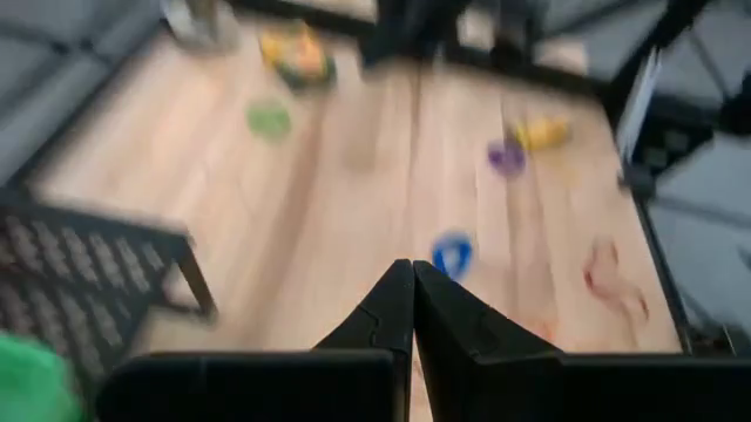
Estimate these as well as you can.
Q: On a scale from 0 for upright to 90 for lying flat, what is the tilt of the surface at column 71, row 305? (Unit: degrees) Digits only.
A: 89
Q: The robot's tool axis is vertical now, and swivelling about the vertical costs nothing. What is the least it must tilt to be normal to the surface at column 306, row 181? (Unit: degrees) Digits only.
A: 0
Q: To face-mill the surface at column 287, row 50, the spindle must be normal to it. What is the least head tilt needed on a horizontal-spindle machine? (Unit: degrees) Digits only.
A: 87
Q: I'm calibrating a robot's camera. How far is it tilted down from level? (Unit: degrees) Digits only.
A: 54
